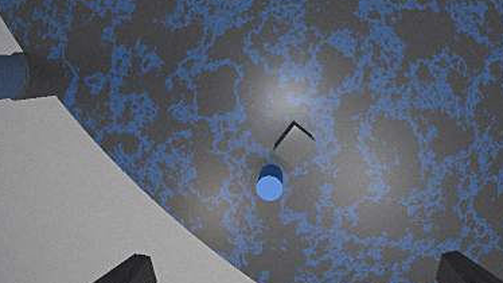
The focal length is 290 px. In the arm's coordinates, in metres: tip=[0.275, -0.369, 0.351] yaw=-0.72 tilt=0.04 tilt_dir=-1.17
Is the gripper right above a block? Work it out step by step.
Block: pixel (293, 143)
Going straight down, the gripper lands at: (287, 137)
Offset right in the image ≈ 0.008 m
Offset up in the image ≈ -0.008 m
Image right, in the arm's axes = (cos(yaw), sin(yaw)) = (cos(-0.72), sin(-0.72)) = (0.752, -0.659)
Image up, in the arm's axes = (-sin(yaw), cos(yaw)) = (0.659, 0.752)
Move = offset right × image right + offset up × image up = 0.008 × (0.752, -0.659) + (-0.008) × (0.659, 0.752) = (0.001, -0.011) m
New position = tip + move = (0.275, -0.369) + (0.001, -0.011) = (0.276, -0.380) m
Distance to move = √(0.001² + (-0.011)²) = 0.011 m
Lined up (within 0.02 m)? 0.011 < 0.02, so yes
